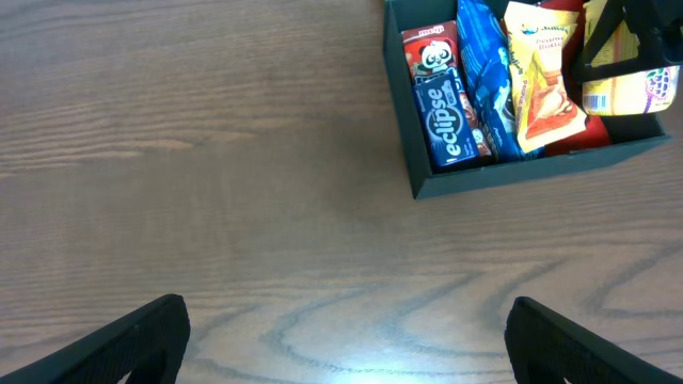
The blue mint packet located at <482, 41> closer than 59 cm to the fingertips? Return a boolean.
True
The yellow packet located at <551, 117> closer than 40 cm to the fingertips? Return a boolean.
True
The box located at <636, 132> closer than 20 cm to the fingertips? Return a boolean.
False
